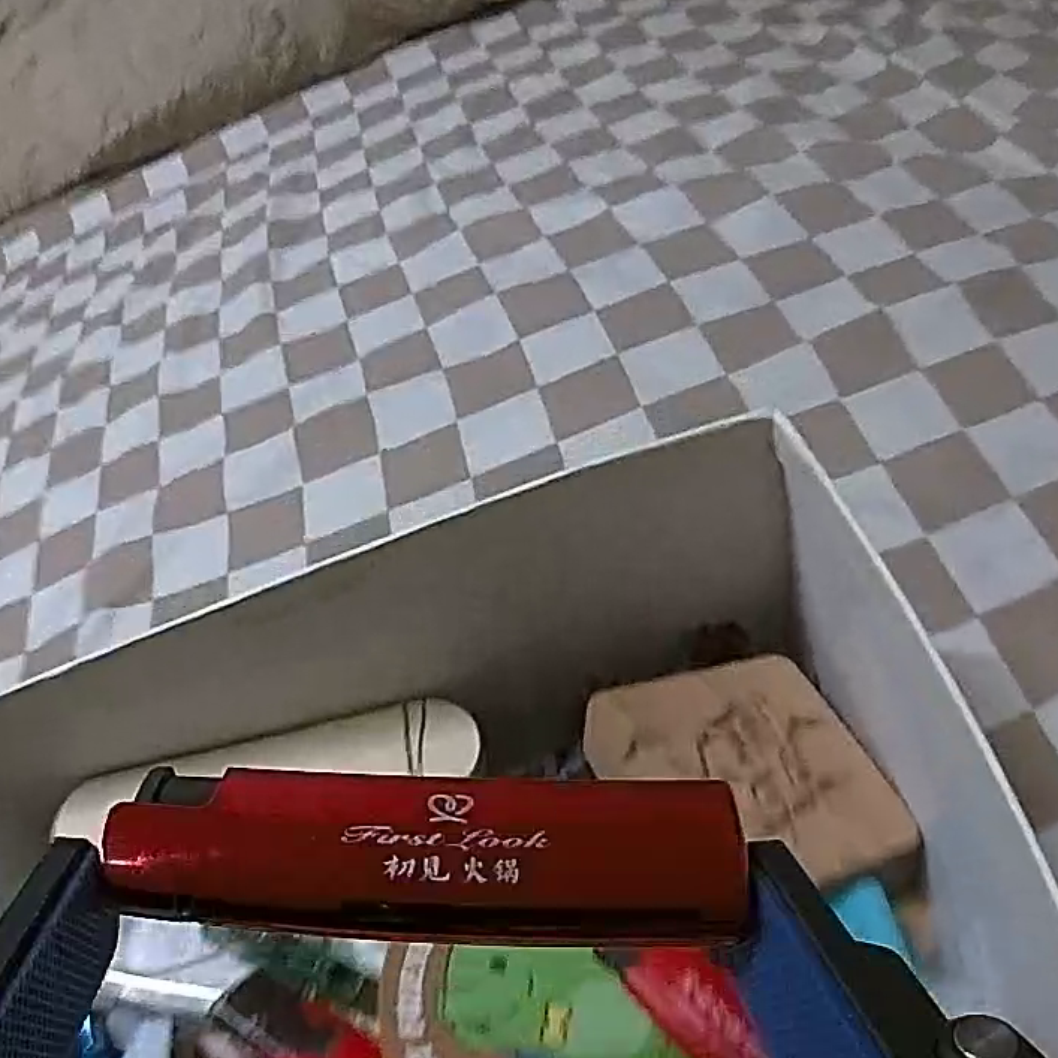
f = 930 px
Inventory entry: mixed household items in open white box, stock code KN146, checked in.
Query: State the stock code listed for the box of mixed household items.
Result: The stock code is KN146.
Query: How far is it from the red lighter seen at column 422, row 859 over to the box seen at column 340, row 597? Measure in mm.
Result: 137 millimetres
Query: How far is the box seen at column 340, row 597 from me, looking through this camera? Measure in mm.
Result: 238 millimetres
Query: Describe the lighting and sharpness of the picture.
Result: Dim lighting, somewhat soft and blurry
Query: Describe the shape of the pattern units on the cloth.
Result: Checkered squares
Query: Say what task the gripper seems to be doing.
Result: Moving an item over a box
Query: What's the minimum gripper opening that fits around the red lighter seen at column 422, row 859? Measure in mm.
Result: 20 millimetres
